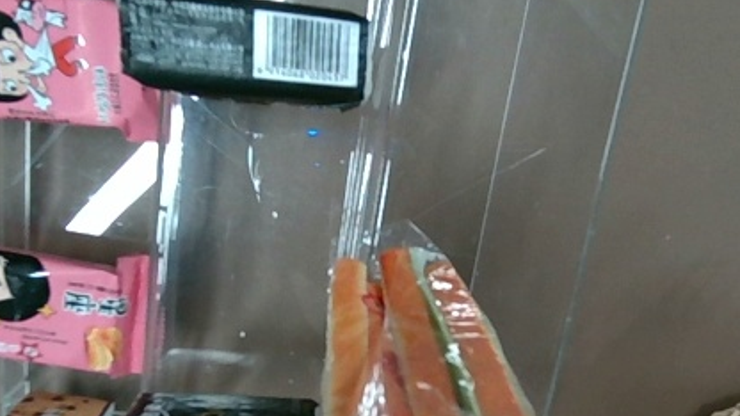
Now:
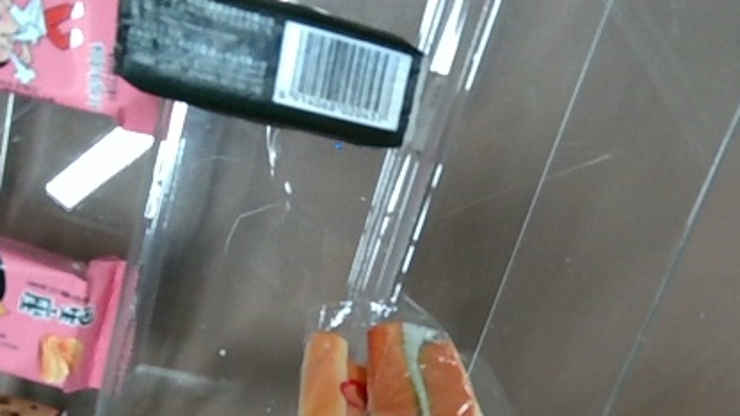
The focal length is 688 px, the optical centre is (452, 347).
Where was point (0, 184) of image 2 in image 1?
[29, 211]
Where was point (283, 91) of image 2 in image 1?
[260, 67]
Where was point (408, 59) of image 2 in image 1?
[357, 26]
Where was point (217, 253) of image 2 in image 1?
[225, 244]
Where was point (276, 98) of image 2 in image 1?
[255, 74]
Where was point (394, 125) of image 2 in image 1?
[354, 82]
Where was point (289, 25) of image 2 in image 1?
[256, 13]
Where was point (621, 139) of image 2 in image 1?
[566, 87]
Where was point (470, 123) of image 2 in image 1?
[429, 94]
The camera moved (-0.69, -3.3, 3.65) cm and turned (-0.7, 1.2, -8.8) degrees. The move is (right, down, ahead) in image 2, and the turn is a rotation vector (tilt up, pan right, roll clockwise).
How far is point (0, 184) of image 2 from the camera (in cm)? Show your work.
In image 1: (29, 211)
Lens distortion: small
Corrected for the turn = (29, 211) rotated by (0.7, -1.2, 8.8) degrees = (35, 135)
Parallax in y = 135 - 184 = -49 px
Pixels from centre = 135 - 347 = -212 px
Depth = (focal length · move down - pixels from centre · move ahead) / parallax = (688 · (-3.3) - (-212) · 3.65) / (-49) = (-2270.4 - (-773.8)) / (-49) = -1496.6 / (-49) = 30.5 cm
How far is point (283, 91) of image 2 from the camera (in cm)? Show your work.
In image 1: (260, 67)
Lens distortion: small
Corrected for the turn = (260, 67) rotated by (0.7, -1.2, 8.8) degrees = (290, 28)
Parallax in y = 28 - 91 = -63 px
Pixels from centre = 28 - 347 = -319 px
Depth = (focal length · move down - pixels from centre · move ahead) / parallax = (688 · (-3.3) - (-319) · 3.65) / (-63) = (-2270.4 - (-1164.35)) / (-63) = -1106.05 / (-63) = 17.6 cm
